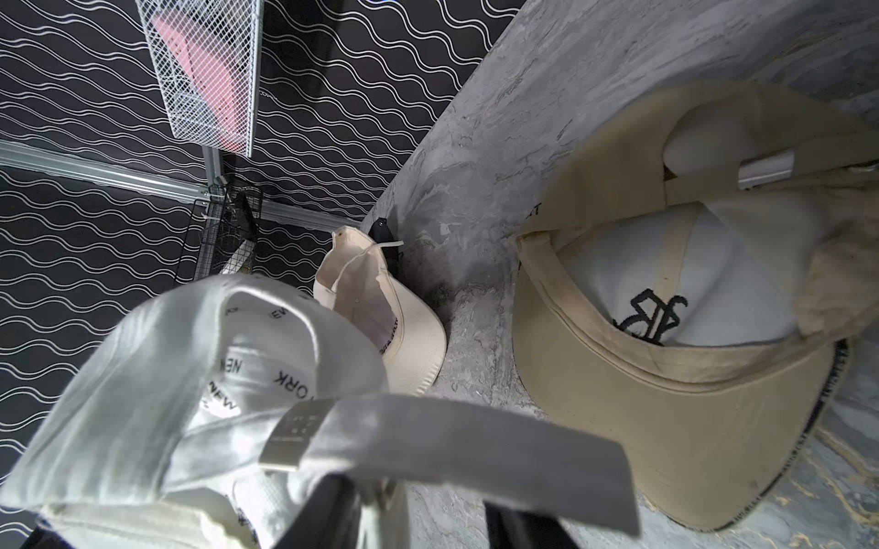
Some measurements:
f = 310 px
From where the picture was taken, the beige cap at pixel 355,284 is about 525 mm away.
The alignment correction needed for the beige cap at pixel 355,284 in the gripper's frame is 125 mm left and 169 mm down.
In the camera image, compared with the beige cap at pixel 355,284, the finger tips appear lower.
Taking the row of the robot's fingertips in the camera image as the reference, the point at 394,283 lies above it.
